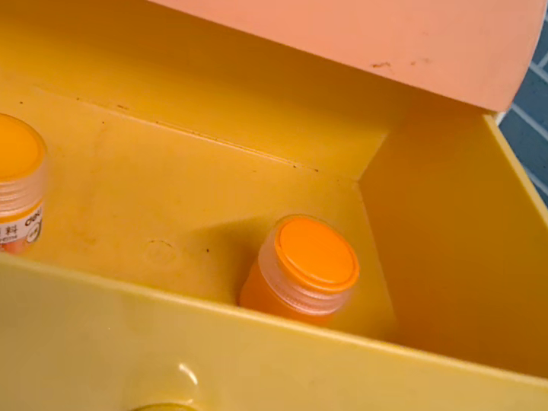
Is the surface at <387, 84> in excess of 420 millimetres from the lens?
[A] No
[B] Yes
A
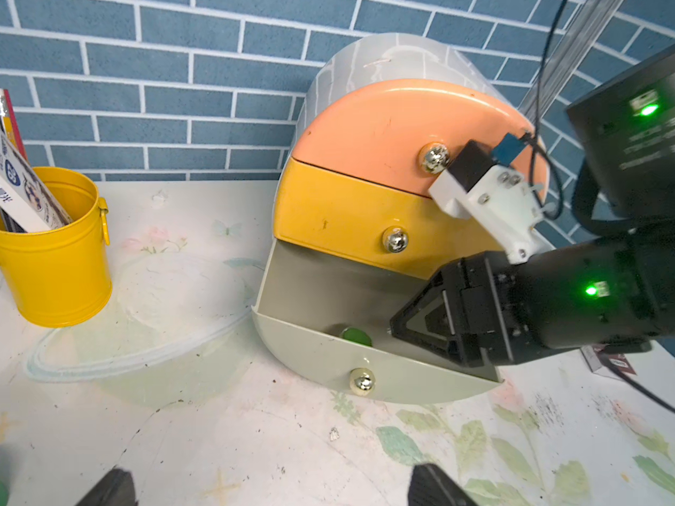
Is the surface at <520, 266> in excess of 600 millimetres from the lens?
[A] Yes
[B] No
B
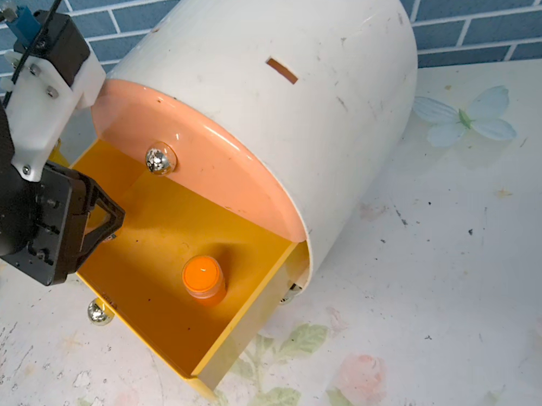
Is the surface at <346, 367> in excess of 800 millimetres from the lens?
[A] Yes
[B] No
B
